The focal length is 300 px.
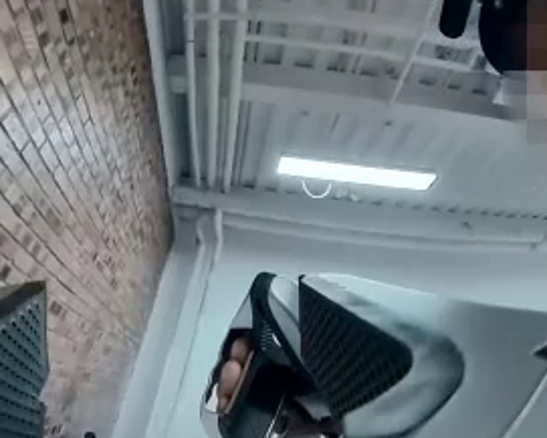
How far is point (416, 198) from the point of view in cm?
348.1

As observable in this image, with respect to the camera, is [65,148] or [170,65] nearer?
[65,148]

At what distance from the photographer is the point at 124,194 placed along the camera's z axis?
5.109 feet

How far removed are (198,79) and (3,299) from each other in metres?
2.02

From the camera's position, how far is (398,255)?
142.09 inches

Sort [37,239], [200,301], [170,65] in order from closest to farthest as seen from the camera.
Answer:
[37,239] < [170,65] < [200,301]

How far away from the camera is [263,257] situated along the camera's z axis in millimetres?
3310

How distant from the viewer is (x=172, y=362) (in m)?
2.58

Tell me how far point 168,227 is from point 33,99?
7.937ft

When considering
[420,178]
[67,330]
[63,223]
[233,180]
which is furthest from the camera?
[233,180]

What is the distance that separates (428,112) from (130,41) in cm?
219.7

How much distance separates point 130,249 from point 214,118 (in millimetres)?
1079

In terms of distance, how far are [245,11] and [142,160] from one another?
1.08m

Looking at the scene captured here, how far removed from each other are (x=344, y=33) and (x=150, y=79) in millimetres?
1331

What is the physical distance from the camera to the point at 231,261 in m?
3.21

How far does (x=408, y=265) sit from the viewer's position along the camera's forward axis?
356.7cm

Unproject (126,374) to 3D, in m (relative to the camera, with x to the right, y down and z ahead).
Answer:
(-1.150, 1.407, 2.426)

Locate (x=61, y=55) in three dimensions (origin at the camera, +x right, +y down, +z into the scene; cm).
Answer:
(-63.6, -48.2, 68.4)

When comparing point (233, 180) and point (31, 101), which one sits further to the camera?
point (233, 180)

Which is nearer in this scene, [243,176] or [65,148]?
[65,148]

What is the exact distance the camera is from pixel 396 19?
1.71 m

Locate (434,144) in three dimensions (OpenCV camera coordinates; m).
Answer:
(1.508, -0.603, 2.778)

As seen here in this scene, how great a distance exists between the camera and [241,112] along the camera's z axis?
8.339ft
